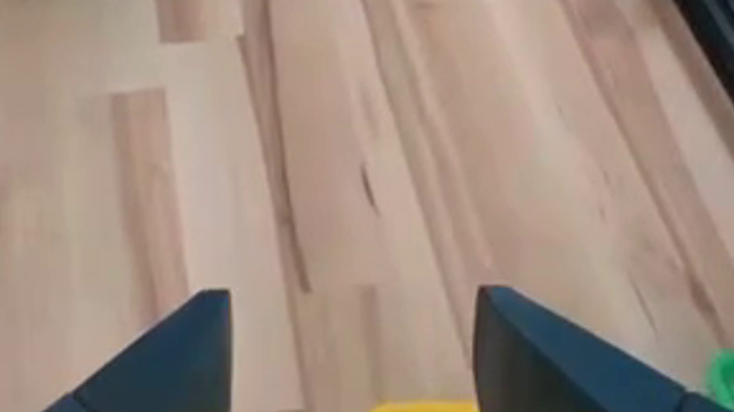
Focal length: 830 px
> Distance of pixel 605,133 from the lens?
Approx. 43.3 cm
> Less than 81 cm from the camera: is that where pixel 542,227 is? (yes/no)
Yes
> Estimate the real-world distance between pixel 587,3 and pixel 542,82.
Approx. 6.9 cm
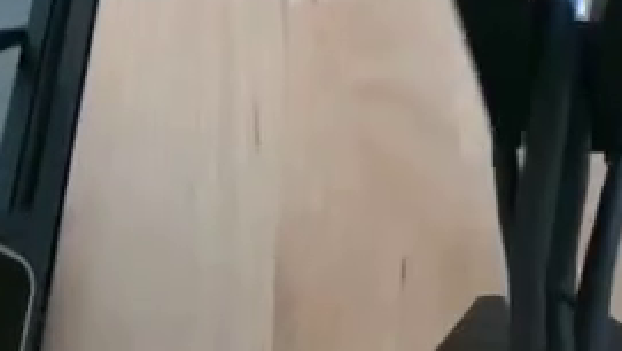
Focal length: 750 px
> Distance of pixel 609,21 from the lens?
Approx. 7.7 cm
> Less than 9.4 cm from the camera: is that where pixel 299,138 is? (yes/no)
No
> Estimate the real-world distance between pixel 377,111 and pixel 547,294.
Approx. 12.1 cm
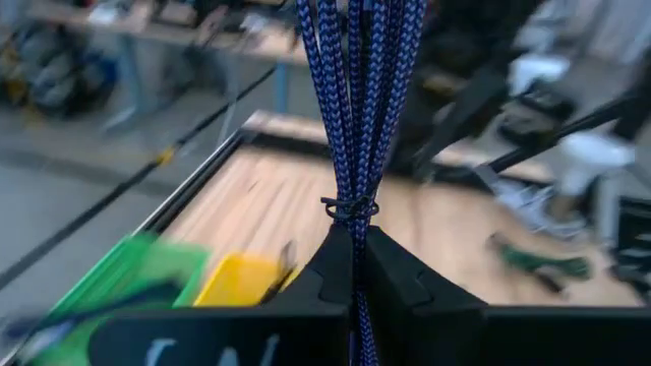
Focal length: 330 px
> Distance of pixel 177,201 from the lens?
Approx. 54.0 cm
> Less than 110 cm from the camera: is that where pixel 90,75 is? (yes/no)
No
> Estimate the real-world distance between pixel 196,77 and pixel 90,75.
Approx. 83.2 cm
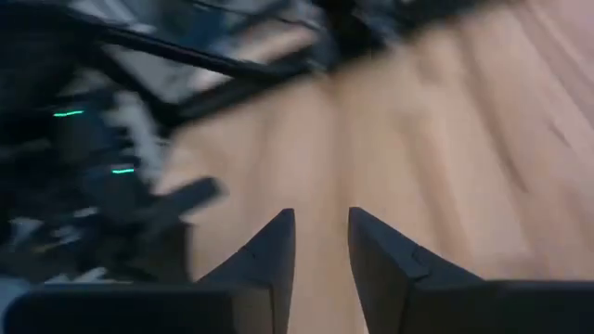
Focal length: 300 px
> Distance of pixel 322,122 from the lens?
Approx. 38.9 cm
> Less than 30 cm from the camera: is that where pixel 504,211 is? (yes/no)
Yes
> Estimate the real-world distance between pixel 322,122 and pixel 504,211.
Approx. 22.2 cm
